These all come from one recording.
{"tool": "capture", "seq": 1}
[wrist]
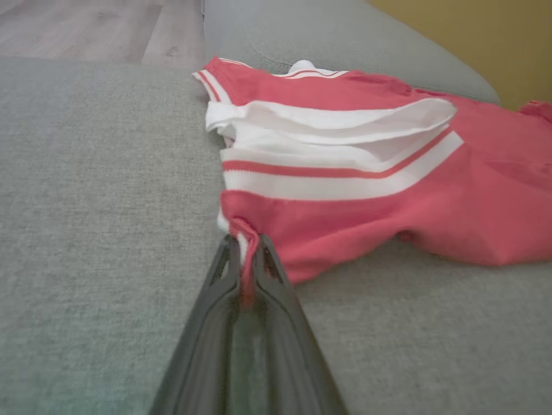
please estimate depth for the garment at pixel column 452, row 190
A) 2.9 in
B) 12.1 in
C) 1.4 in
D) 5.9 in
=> D) 5.9 in
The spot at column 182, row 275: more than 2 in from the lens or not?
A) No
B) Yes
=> B) Yes
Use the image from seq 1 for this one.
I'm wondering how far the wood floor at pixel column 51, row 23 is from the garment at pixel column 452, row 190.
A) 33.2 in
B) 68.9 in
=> B) 68.9 in
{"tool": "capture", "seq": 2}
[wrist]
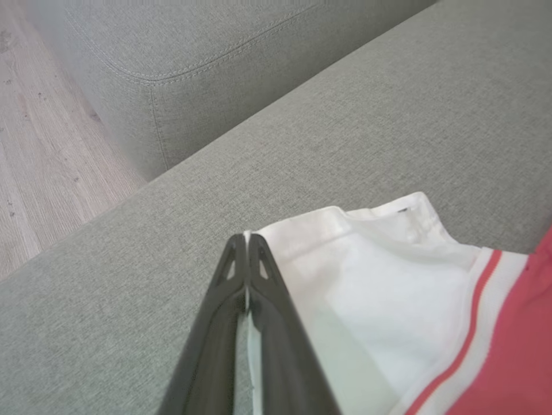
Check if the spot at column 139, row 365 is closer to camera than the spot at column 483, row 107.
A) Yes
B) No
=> A) Yes
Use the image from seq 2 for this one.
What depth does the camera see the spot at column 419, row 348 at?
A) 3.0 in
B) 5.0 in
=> B) 5.0 in
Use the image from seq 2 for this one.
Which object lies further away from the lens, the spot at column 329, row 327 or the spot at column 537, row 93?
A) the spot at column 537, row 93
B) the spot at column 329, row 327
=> A) the spot at column 537, row 93
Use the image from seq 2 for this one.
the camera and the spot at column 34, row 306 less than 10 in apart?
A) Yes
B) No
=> A) Yes
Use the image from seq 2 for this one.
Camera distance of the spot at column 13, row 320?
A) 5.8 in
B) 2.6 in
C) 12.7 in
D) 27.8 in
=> A) 5.8 in
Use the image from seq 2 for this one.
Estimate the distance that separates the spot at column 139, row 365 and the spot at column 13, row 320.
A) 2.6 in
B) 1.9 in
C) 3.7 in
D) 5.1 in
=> C) 3.7 in
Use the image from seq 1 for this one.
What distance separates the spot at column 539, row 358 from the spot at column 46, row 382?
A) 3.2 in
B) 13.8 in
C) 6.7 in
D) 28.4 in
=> C) 6.7 in
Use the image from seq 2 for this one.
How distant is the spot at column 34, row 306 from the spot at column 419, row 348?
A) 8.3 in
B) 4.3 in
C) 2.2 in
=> A) 8.3 in
